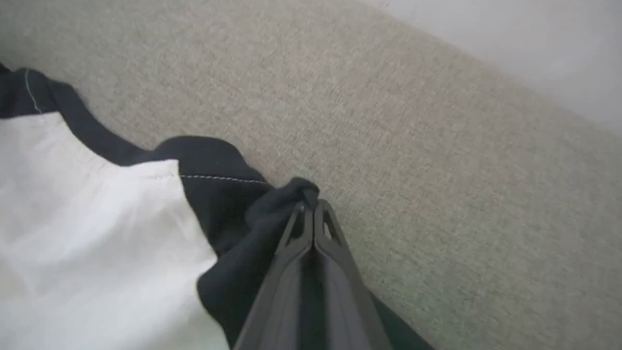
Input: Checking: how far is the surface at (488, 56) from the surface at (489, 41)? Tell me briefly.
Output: The Euclidean distance from the surface at (488, 56) to the surface at (489, 41) measures 1.8cm.
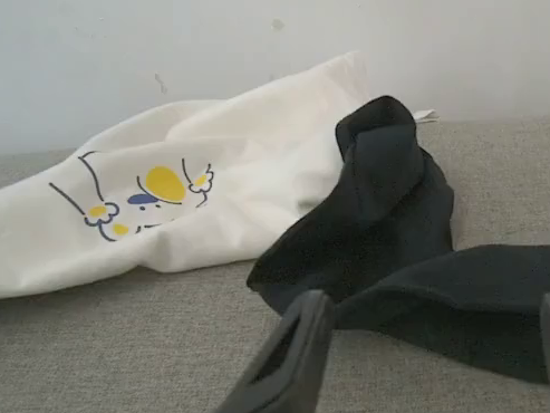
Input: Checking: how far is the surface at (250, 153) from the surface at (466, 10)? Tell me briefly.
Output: The Euclidean distance from the surface at (250, 153) to the surface at (466, 10) measures 24.9cm.
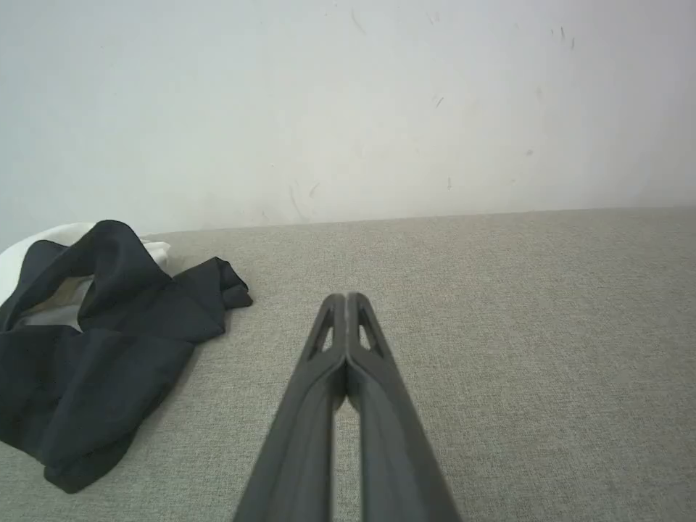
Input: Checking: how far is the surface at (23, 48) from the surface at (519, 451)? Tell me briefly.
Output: The Euclidean distance from the surface at (23, 48) to the surface at (519, 451) measures 73.7cm.
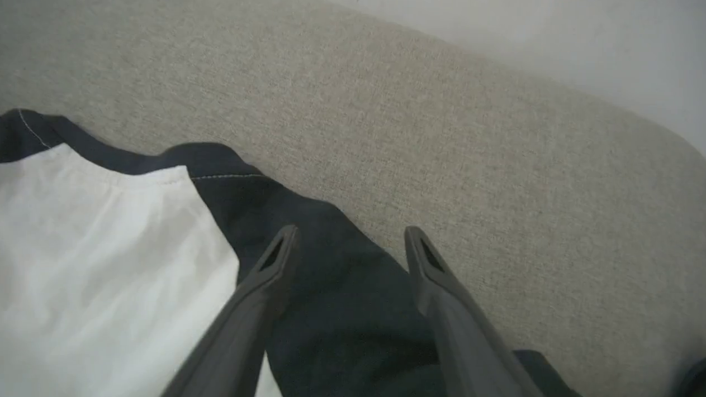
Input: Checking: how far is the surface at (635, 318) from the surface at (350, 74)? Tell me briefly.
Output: The Euclidean distance from the surface at (635, 318) to the surface at (350, 74) measures 26.7cm.
